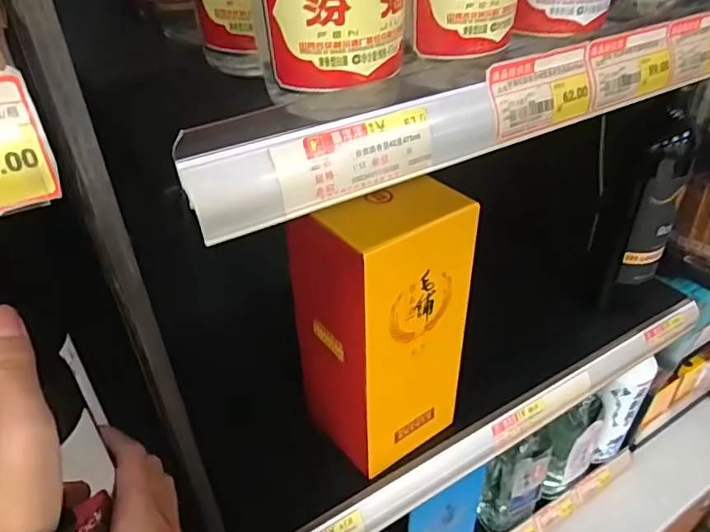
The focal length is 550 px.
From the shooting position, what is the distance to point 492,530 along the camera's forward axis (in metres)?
0.704

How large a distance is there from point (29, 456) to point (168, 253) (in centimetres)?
29.9

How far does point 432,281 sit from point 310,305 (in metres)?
0.099

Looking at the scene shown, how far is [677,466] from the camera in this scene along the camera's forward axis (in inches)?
40.08

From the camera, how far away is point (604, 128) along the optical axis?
54.8 centimetres

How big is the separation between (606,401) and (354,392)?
0.454 metres

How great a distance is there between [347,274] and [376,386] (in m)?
0.095

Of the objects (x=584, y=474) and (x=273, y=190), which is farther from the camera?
(x=584, y=474)

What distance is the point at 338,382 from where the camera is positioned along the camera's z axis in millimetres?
428

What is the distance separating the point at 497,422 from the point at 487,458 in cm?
3.6

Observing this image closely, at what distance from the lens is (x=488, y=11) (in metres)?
0.263

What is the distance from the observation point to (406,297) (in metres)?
0.370

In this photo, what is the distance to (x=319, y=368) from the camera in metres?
0.451

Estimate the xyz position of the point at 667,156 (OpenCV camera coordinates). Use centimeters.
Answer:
(28.8, -10.1, 50.5)

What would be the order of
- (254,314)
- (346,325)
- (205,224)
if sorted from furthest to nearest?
(254,314) → (346,325) → (205,224)

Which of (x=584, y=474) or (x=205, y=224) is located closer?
(x=205, y=224)

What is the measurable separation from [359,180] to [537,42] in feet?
0.414

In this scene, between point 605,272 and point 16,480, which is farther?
point 605,272

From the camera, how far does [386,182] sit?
0.250m

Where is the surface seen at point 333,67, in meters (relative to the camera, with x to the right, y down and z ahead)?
(-0.010, -0.086, 0.239)

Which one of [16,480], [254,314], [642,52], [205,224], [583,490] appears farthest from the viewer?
[583,490]

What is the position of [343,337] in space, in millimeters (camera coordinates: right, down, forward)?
(-8, 51, 392)

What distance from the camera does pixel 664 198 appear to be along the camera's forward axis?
0.518 metres
